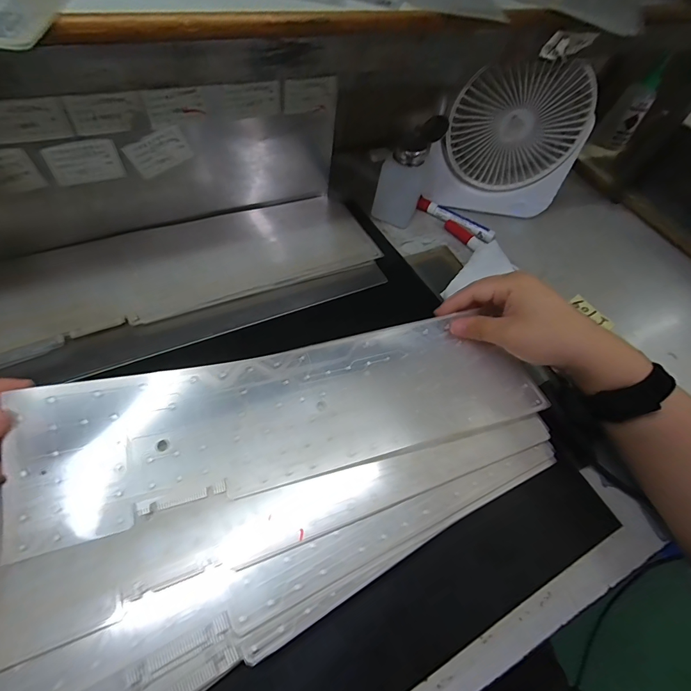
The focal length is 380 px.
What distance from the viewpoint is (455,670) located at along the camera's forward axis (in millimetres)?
261

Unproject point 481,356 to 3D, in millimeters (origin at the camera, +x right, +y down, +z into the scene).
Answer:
(130, 10, 364)

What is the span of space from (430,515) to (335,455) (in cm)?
8.4

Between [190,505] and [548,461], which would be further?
[548,461]

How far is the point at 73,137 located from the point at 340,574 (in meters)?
0.431

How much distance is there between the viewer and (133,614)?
0.234 meters

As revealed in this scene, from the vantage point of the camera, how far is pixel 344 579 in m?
0.259

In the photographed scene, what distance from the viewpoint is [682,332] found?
46.3cm

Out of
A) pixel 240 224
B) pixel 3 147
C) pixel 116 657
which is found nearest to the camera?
pixel 116 657

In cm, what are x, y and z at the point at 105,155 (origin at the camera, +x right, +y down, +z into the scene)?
(-23.2, -18.4, 36.8)

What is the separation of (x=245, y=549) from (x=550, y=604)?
23.3 cm

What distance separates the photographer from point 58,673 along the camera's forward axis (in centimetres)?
21.7

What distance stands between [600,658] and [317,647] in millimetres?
1195

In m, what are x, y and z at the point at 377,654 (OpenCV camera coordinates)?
(0.022, 0.210, 0.260)

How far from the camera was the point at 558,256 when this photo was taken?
1.786 ft

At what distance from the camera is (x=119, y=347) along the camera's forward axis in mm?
365

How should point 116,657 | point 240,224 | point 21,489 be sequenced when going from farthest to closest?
point 240,224 > point 21,489 > point 116,657

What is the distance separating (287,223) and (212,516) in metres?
0.344

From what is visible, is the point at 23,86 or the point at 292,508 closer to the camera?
the point at 23,86

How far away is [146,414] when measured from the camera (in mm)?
298

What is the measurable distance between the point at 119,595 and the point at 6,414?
146mm

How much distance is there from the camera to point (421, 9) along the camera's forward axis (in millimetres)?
255

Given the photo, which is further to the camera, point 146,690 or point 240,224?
point 240,224
